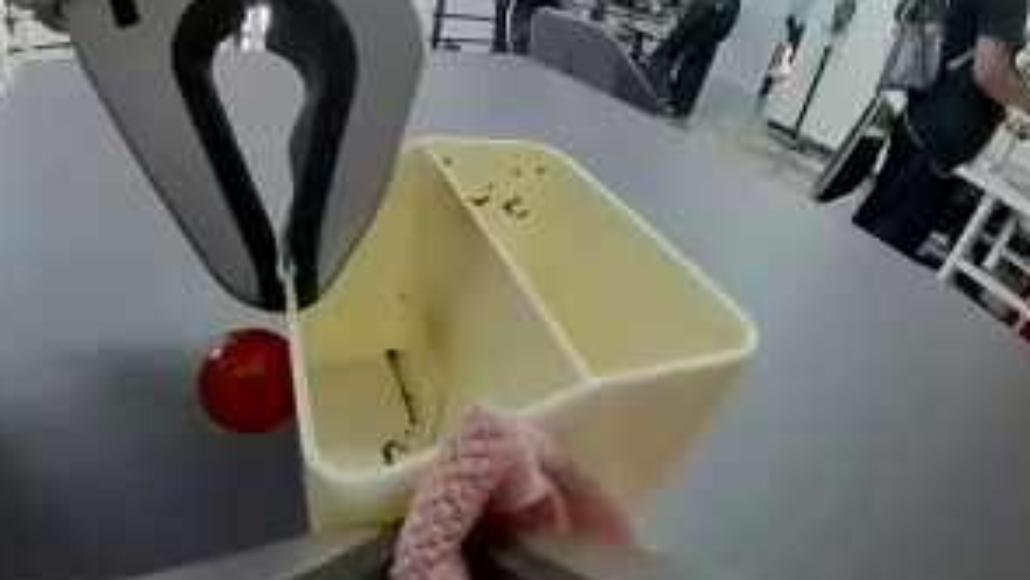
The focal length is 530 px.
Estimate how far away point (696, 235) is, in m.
0.41
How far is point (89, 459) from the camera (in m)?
0.17
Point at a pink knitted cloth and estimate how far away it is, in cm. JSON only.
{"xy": [497, 480], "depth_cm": 9.0}
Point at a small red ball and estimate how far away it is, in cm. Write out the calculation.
Pixel: (249, 368)
Edge pixels: (246, 330), (246, 431)
Span in pixels = 431 - 330 = 101 px
Actual span: about 2.8 cm
Distance = focal length * actual span / span in pixels = 530 * 2.8 / 101 = 14.7 cm
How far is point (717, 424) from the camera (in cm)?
23.4
